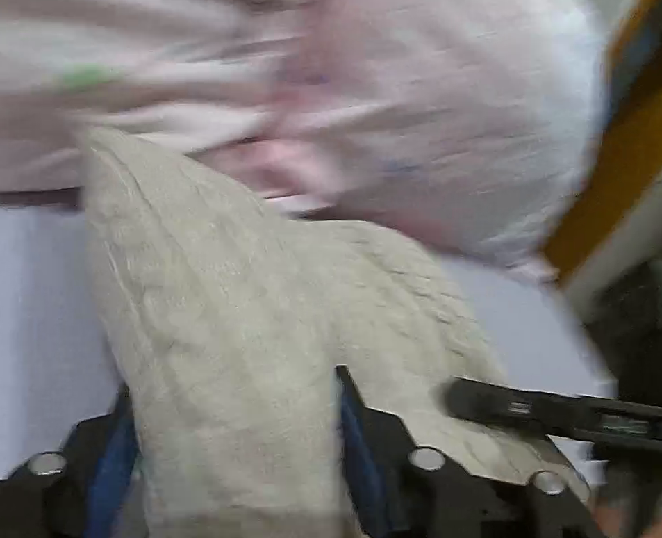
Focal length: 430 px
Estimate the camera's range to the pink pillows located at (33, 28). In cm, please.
roughly 13.2 centimetres
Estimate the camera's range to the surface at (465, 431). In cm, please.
roughly 20.6 centimetres
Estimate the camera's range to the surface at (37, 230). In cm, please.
roughly 17.9 centimetres
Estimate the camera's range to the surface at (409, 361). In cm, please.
roughly 21.9 centimetres
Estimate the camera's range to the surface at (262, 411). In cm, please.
roughly 9.7 centimetres
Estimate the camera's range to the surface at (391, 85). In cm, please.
roughly 28.7 centimetres
